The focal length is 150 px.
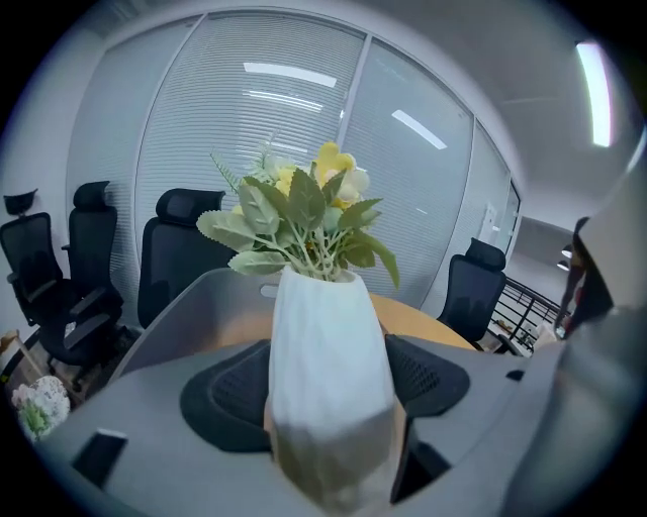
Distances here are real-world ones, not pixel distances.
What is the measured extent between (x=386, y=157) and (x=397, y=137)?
0.150 meters

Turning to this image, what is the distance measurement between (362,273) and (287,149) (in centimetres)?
79.3

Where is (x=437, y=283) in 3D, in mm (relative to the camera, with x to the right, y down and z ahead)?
(983, 203, 1152)

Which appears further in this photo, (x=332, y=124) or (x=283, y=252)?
(x=332, y=124)

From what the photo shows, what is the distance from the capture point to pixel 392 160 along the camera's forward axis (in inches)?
28.51

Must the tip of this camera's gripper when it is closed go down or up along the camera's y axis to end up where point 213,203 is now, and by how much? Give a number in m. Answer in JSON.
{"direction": "up", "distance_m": 0.270}

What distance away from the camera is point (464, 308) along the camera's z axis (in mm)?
795

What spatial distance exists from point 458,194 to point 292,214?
1.410 metres

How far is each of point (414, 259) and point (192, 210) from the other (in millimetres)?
1304

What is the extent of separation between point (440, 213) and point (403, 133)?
598 millimetres

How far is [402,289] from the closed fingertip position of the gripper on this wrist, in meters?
1.157

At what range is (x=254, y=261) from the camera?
96 millimetres

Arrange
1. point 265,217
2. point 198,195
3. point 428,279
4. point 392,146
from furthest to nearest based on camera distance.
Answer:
point 428,279 → point 392,146 → point 198,195 → point 265,217

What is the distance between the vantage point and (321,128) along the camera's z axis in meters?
0.599

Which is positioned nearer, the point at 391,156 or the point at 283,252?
the point at 283,252

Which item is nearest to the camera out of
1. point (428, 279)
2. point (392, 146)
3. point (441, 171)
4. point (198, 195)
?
point (198, 195)

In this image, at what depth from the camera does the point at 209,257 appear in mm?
520

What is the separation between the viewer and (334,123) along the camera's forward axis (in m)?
0.598

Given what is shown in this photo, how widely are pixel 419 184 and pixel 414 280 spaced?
70.2 centimetres

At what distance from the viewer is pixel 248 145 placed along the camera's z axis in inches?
21.83

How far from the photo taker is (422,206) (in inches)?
34.23

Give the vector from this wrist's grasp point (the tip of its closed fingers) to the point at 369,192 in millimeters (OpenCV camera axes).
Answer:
(235, -421, 660)

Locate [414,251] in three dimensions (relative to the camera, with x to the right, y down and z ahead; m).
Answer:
(0.637, -0.058, 0.986)

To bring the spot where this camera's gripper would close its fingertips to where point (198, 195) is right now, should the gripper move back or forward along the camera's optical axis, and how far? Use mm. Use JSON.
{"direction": "forward", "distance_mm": 381}

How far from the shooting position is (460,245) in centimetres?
108.7

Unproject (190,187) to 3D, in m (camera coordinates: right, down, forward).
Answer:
(-0.633, -0.345, 0.544)

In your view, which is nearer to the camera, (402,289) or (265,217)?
(265,217)
